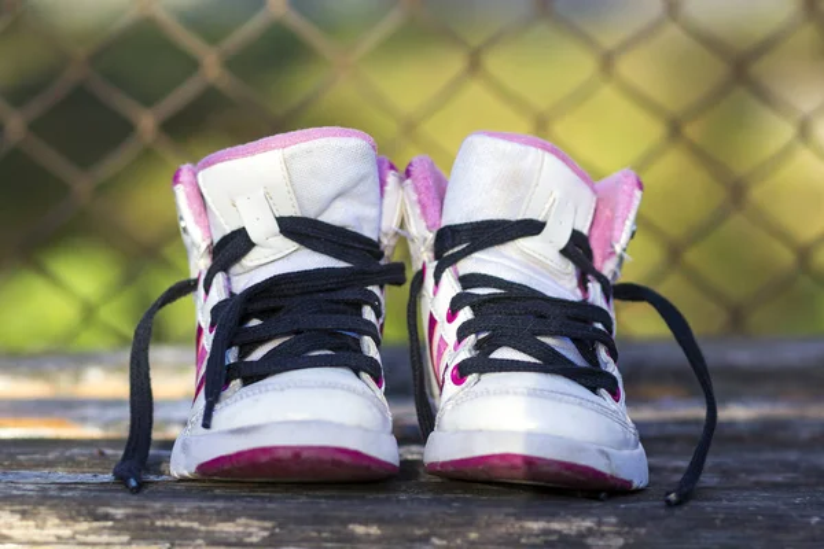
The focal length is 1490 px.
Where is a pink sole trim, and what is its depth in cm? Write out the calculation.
Location: (528, 471)
Edges: (426, 465), (629, 482)
Apparent size = √((629 - 426)² + (482 - 465)²) = 204 px
Real size ≈ 6.6 cm
Distance from the camera = focal length · real size / apparent size = 1490 · 6.6 / 204 = 48.2 cm
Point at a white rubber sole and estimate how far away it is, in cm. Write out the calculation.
Location: (286, 454)
Edges: (173, 454), (396, 452)
Apparent size = √((396 - 173)² + (454 - 452)²) = 223 px
Real size ≈ 7.1 cm
Distance from the camera = focal length · real size / apparent size = 1490 · 7.1 / 223 = 47.4 cm
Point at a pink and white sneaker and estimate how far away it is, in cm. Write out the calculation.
Location: (529, 319)
Edges: (485, 132), (567, 486)
Apparent size = √((567 - 485)² + (486 - 132)²) = 363 px
Real size ≈ 13.2 cm
Distance from the camera = focal length · real size / apparent size = 1490 · 13.2 / 363 = 54.2 cm
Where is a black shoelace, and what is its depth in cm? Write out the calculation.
Location: (544, 319)
Edges: (418, 272), (714, 404)
Apparent size = √((714 - 418)² + (404 - 272)²) = 324 px
Real size ≈ 11.6 cm
Distance from the camera = focal length · real size / apparent size = 1490 · 11.6 / 324 = 53.3 cm
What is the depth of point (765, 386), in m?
0.703
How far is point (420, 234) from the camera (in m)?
0.575
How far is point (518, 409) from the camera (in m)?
0.489
